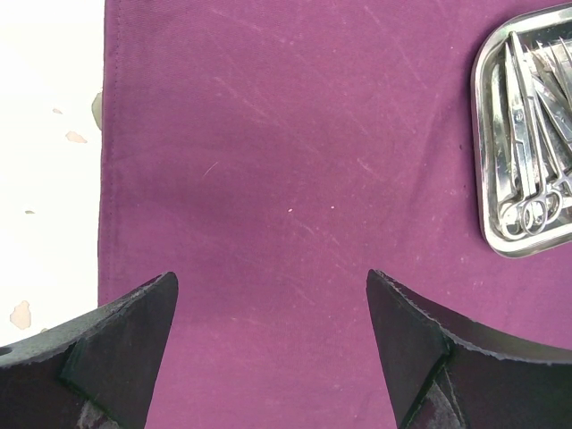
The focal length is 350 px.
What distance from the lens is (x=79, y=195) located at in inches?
7.91

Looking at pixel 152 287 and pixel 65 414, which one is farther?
pixel 152 287

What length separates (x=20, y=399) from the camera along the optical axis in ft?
0.199

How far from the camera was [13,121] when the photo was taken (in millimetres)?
185

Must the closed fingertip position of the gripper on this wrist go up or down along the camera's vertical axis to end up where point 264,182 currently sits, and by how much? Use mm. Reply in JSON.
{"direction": "up", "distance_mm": 46}

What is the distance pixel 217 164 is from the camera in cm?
20.7

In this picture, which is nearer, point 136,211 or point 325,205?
point 136,211

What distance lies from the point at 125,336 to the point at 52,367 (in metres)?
0.031

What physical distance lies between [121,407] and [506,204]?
0.262m

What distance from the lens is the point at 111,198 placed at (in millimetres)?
201

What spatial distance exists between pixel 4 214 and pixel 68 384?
0.173 m

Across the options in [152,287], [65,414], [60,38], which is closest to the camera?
[65,414]

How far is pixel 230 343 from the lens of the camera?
241mm

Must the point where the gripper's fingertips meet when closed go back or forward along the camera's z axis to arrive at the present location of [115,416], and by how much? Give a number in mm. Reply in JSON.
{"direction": "back", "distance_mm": 55}

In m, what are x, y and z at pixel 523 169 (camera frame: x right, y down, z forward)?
(0.165, -0.034, 0.246)

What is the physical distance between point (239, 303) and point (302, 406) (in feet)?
0.343

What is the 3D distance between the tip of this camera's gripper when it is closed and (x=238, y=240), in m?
0.079

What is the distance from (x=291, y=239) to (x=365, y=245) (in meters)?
0.053

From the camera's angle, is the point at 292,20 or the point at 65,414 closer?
the point at 65,414

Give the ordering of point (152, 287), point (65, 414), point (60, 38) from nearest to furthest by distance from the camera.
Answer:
point (65, 414) → point (152, 287) → point (60, 38)

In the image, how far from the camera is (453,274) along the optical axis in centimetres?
26.2

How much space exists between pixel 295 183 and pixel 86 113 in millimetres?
125

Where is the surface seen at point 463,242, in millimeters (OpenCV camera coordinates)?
(127, 19, 257)

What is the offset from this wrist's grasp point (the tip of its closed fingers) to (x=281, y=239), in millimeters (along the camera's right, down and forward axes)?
(1, -10, 79)

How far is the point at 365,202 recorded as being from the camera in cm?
23.2

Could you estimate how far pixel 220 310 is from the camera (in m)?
0.232

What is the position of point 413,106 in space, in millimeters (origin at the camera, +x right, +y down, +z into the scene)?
(77, -70, 221)
